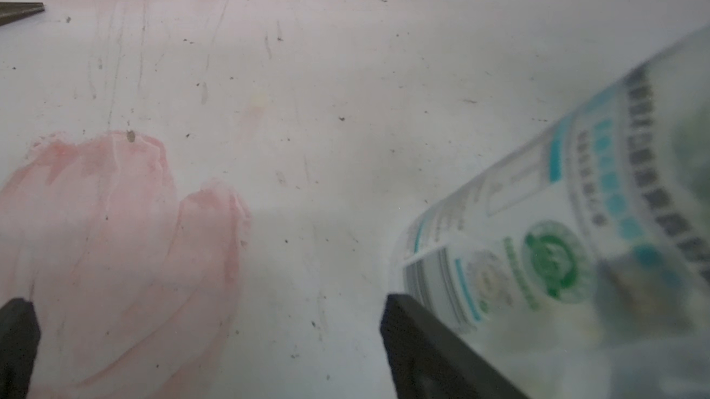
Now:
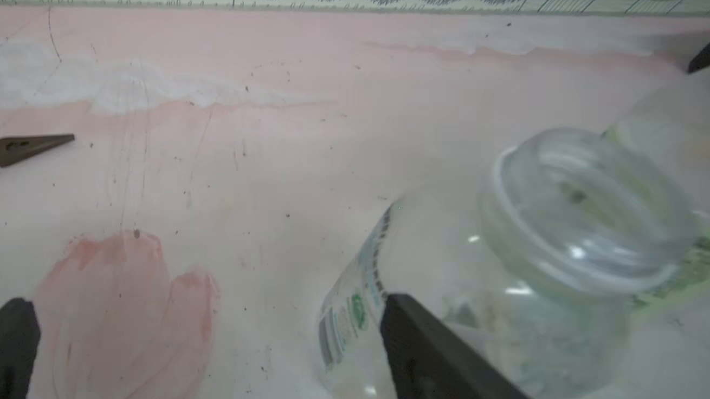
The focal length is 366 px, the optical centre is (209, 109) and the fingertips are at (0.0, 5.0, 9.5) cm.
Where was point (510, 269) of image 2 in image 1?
out of view
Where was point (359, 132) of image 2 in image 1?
[433, 18]
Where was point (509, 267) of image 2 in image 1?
out of view
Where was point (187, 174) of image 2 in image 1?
[201, 61]
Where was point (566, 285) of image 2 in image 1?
out of view
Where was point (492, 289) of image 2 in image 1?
out of view
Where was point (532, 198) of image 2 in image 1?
out of view
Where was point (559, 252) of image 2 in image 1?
out of view
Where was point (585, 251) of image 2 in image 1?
out of view
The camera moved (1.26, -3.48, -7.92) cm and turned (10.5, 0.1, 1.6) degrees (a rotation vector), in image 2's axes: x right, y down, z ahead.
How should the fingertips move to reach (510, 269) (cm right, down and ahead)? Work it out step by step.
Same point in image 1: out of view, so can't triangulate
Depth by eye ≈ 10.0 cm
Right of the camera ≈ 8.3 cm
Down from the camera ≈ 4.1 cm
Offset = (right, down, depth) - fingertips = (8.3, 4.1, 10.0) - (0.0, 5.0, 9.5) = (8.3, -0.9, 0.5) cm
Between the fingers? no
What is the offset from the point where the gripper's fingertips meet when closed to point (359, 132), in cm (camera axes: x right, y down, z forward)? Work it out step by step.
Same point in image 1: (433, 18)
Lens distortion: small
With the camera's turn undone = (433, 18) rotated by (-10.5, -0.1, -1.6) degrees = (424, 81)
Shift in x = 424 - 359 = 65 px
Pixels from centre = 424 - 209 = 215 px
Depth = (focal length · move right - pixels from centre · move ahead) / shift = (366 · 1.26 - 215 · (-7.92)) / 65 = (461.16 - (-1702.8)) / 65 = 2163.96 / 65 = 33.3 cm
Right of the camera = (x - centre x) · depth / focal length = (359 - 209) · 33.3 / 366 = 13.6 cm
Down from the camera = (y - centre y) · depth / focal length = (132 - 109) · 33.3 / 366 = 2.1 cm
Offset = (right, down, depth) - fingertips = (13.6, 2.1, 33.3) - (0.0, 5.0, 9.5) = (13.6, -2.9, 23.8) cm
Between the fingers? no
